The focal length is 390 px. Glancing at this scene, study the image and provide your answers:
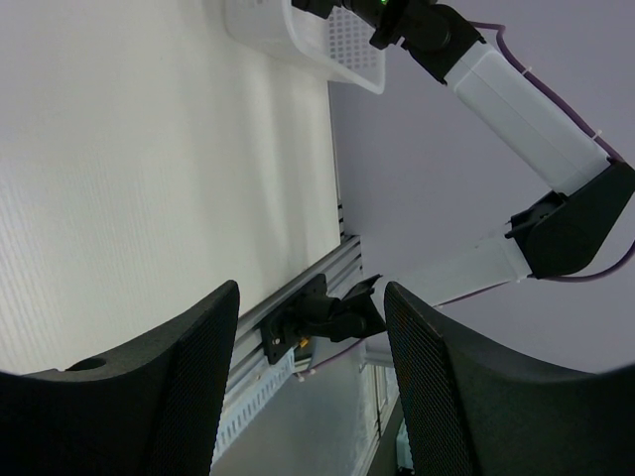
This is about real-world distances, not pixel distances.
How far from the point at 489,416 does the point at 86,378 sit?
0.201ft

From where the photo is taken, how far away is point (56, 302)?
11.22 inches

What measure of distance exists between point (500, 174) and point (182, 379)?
760 mm

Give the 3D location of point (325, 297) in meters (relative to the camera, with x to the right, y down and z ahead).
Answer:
(0.012, 0.088, 0.597)

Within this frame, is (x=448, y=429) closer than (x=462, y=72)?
Yes

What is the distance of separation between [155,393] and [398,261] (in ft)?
2.697

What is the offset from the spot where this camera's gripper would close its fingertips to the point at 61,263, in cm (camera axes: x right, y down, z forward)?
(-18.8, -0.1, 13.8)

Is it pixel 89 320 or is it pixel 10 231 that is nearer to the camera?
pixel 10 231

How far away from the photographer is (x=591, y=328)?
758 mm

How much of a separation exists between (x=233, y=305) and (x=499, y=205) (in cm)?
72.3

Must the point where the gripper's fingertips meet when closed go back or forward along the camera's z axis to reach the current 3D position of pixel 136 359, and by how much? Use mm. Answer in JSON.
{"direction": "back", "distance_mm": 75}

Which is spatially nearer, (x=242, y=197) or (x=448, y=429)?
(x=448, y=429)

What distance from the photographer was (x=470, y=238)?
788 mm

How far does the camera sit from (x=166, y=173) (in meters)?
0.377

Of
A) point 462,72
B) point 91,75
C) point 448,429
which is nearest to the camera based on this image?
point 448,429

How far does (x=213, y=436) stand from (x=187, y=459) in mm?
24

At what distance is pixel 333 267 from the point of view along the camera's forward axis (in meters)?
0.756

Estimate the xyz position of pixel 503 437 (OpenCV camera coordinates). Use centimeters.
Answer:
(2.9, 3.1, 6.0)

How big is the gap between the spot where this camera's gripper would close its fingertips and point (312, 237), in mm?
526

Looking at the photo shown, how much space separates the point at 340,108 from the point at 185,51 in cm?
46.7

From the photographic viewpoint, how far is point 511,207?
0.739 meters

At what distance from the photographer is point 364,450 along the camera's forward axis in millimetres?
971

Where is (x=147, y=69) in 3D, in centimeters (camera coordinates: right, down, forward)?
(-15.6, -15.6, 35.3)

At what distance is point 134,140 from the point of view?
1.124 feet

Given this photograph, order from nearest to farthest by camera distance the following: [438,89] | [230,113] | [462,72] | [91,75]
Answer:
[91,75] < [462,72] < [230,113] < [438,89]

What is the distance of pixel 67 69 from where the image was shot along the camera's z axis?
28.9 centimetres

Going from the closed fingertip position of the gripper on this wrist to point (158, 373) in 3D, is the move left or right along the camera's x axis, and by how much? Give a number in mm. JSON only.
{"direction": "left", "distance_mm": 27}
